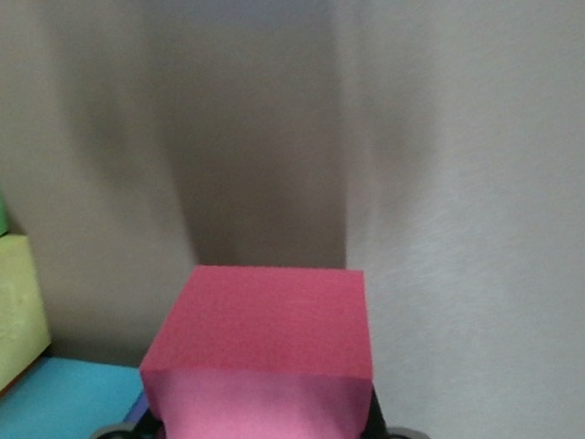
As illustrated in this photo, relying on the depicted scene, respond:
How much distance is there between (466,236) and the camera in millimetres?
194

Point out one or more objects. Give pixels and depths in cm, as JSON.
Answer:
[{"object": "red block", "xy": [261, 330], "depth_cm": 13.0}]

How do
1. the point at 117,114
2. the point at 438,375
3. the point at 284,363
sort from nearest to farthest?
the point at 284,363 < the point at 117,114 < the point at 438,375

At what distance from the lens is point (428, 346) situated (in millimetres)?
213

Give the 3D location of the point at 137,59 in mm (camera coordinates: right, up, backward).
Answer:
(-60, 62, -187)

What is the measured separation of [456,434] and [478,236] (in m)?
0.104

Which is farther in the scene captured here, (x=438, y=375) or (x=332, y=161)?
(x=438, y=375)

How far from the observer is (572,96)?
0.172 m

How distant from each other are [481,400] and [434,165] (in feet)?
0.381

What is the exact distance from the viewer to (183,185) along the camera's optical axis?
0.202 m

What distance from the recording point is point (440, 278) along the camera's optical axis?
7.93 inches

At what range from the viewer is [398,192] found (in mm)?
191

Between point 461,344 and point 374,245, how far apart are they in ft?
0.205

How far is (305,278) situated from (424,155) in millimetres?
70

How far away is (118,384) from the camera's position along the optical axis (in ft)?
0.732

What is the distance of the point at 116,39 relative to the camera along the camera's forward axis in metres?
0.186

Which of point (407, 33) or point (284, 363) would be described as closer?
point (284, 363)

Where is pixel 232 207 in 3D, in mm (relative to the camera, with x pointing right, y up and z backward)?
(-25, 5, -202)
